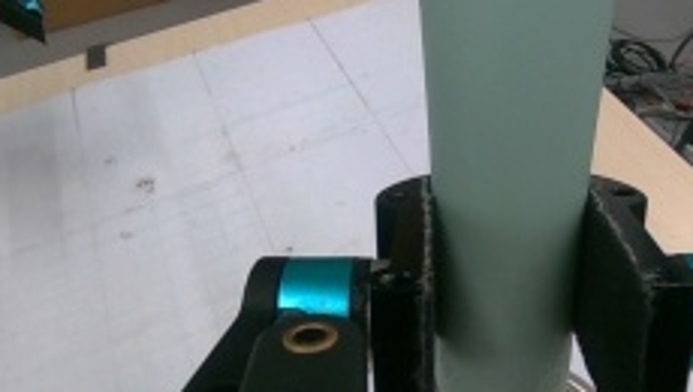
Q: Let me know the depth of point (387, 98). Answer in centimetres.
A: 61.6
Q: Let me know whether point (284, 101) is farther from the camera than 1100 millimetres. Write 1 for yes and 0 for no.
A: 0
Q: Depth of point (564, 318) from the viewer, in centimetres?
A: 9.4
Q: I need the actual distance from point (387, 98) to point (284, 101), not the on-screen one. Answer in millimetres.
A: 98
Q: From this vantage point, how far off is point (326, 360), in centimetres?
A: 6.5
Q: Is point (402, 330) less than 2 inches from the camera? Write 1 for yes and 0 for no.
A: 0
